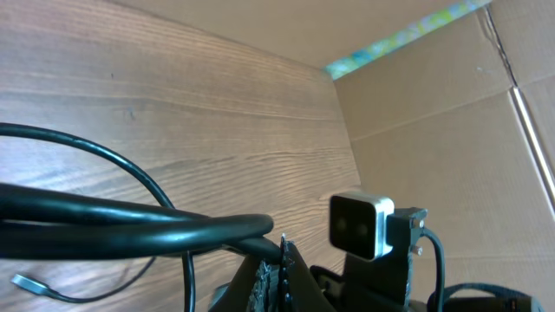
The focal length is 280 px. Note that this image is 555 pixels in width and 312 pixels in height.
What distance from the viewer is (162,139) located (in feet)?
1.415

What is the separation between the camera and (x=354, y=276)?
20.7cm

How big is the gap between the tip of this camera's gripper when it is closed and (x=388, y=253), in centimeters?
12.5

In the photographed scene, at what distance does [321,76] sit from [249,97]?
359mm

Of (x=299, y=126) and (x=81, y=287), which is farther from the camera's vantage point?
(x=299, y=126)

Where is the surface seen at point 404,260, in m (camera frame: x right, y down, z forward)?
(0.083, 0.068, 0.184)

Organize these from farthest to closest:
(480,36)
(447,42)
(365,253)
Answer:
(447,42) → (480,36) → (365,253)

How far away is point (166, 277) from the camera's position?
382 millimetres

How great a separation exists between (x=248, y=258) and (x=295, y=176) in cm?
57.7

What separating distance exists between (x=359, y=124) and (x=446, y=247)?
41.9 centimetres

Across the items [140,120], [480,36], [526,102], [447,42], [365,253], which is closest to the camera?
[365,253]

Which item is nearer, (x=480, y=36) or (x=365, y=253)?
(x=365, y=253)

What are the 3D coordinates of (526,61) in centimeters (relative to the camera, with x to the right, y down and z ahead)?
(56.2, -21.4, 63.1)

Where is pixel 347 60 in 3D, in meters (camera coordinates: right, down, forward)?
(0.216, -0.302, 0.883)

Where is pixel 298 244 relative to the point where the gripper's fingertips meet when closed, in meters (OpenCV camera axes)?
(0.044, 0.155, 0.507)

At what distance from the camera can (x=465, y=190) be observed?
2.333ft

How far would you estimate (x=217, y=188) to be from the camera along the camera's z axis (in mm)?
484

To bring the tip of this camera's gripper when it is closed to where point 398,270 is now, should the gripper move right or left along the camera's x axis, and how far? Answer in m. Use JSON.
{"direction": "right", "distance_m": 0.081}

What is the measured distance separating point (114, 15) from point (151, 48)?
0.218 ft

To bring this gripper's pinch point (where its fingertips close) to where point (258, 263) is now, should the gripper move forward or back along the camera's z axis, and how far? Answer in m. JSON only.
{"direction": "back", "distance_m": 0.020}

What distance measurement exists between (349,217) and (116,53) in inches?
15.99

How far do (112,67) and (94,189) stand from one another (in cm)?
17.8

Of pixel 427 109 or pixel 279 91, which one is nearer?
pixel 279 91

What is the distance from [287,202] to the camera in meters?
0.609

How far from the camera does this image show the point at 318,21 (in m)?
0.623

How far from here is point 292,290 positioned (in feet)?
0.202

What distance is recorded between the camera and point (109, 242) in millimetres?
56
